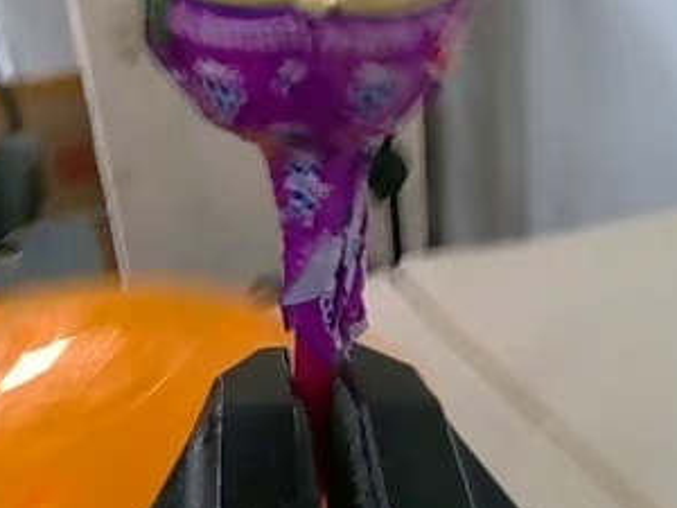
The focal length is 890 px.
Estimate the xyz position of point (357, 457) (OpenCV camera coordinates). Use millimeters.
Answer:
(2, 17, 74)

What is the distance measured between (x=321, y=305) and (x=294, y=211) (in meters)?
0.010

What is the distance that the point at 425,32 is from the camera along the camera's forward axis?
9.3 centimetres

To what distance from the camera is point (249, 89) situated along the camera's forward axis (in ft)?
0.297

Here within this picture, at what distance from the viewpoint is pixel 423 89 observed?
9.4 centimetres

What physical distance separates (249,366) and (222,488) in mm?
24

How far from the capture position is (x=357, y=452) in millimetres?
75

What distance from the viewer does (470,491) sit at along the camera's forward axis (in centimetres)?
7.0

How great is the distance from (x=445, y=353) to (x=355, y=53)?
498 millimetres

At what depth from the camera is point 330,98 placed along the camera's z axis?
0.090 meters

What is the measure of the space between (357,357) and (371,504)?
2.2 cm

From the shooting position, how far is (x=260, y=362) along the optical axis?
0.092m

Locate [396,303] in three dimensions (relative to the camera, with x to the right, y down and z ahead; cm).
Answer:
(4.1, 3.7, 65.5)

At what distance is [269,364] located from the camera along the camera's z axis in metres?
0.092

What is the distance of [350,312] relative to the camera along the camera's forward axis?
8.9 centimetres

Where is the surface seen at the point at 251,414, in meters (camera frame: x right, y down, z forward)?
(-0.008, 0.014, 0.078)
